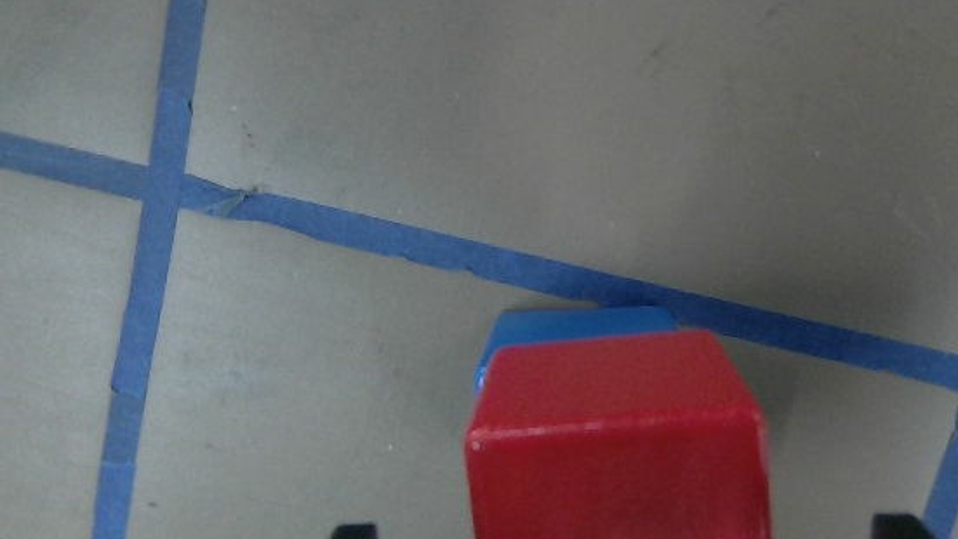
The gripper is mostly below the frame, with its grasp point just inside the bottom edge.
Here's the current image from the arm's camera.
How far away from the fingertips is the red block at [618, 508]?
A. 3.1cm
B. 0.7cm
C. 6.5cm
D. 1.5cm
A
